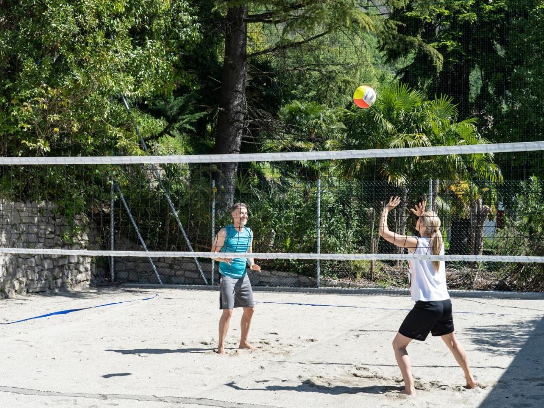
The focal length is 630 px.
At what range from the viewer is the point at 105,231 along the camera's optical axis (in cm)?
1391

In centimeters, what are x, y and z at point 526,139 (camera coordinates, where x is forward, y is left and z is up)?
(1866, -746, 188)

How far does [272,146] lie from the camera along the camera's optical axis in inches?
715

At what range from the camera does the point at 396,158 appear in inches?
520

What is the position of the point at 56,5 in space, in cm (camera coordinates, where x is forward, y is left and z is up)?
(1016, 350, 323)

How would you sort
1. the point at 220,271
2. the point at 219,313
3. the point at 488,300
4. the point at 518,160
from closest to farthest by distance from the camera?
the point at 220,271 → the point at 219,313 → the point at 488,300 → the point at 518,160

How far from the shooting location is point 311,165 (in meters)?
15.4

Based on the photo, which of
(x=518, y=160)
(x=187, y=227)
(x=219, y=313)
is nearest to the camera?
(x=219, y=313)

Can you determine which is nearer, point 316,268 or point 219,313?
point 219,313

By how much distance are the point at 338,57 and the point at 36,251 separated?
1234 centimetres

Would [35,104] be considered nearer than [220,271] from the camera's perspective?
No

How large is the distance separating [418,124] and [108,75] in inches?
279

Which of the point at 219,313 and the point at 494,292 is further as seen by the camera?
the point at 494,292

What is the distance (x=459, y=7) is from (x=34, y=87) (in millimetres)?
15359

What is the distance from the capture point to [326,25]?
1338 centimetres

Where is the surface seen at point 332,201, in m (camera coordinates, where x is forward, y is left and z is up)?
(12.97, -1.25, 0.05)

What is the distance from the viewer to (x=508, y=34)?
1989 centimetres

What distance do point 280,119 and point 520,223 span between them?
26.6 ft

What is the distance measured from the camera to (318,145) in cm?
1681

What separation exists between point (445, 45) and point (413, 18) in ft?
4.75

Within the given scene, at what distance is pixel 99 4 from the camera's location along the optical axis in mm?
10395

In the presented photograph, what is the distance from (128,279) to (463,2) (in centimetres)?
1486

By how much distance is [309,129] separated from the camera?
17.2 metres
